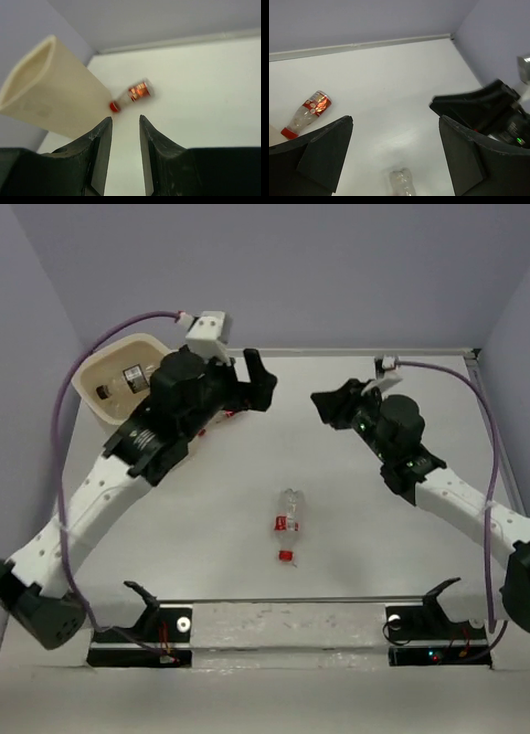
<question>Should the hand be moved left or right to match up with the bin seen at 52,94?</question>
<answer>left</answer>
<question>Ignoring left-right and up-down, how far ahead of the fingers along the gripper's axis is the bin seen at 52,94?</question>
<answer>164 millimetres</answer>
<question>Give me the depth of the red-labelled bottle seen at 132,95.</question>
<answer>465 millimetres</answer>
